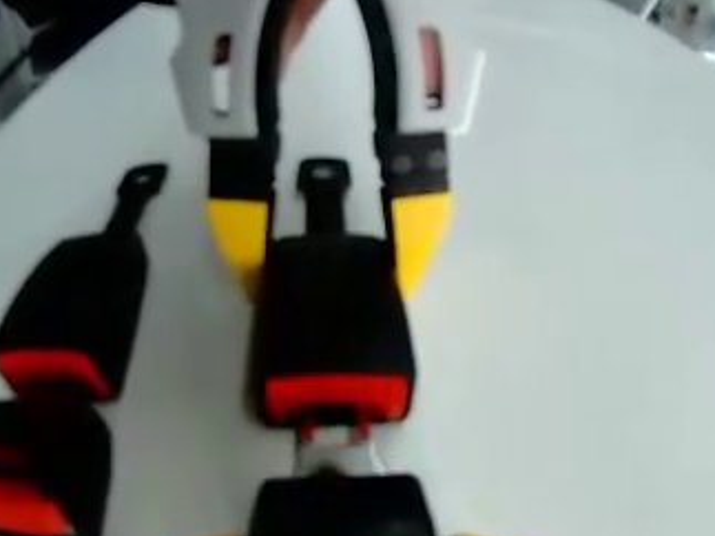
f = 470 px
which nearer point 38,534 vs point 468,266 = Point 38,534
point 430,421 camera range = 15.5 centimeters
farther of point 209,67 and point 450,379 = Point 450,379
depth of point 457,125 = 14.8 centimeters
